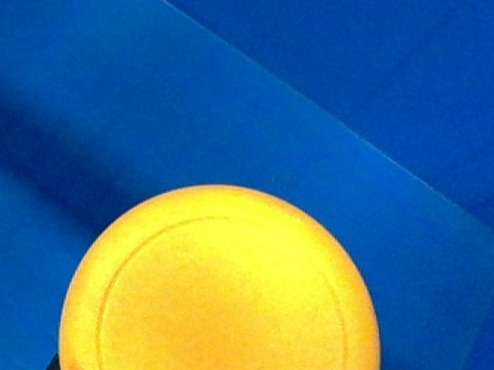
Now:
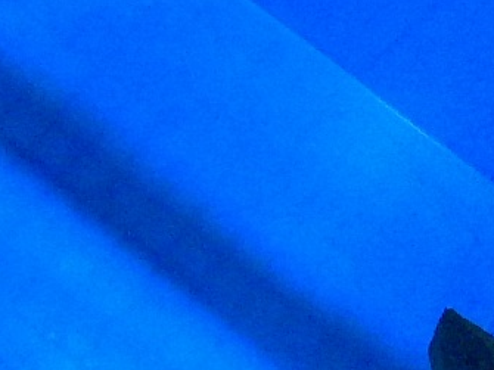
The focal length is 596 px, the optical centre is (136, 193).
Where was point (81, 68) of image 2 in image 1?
[99, 118]
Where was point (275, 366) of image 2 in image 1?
out of view
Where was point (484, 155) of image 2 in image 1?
[462, 189]
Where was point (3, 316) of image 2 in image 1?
[32, 336]
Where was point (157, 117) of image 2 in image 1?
[166, 159]
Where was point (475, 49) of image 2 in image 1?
[443, 96]
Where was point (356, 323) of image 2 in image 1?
hidden
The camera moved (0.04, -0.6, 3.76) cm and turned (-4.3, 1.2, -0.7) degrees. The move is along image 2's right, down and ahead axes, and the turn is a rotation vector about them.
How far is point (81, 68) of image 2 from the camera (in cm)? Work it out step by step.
Match in image 1: (99, 118)
Lens distortion: small
Without the rotation = (99, 118) rotated by (4.3, -1.2, 0.7) degrees = (87, 71)
Disparity in x = 87 − 81 = 6 px, too small to triangulate
Depth by eye ≈ 30.9 cm
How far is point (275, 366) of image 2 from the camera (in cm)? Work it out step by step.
Match in image 1: out of view, so can't triangulate
Depth by eye ≈ 28.2 cm
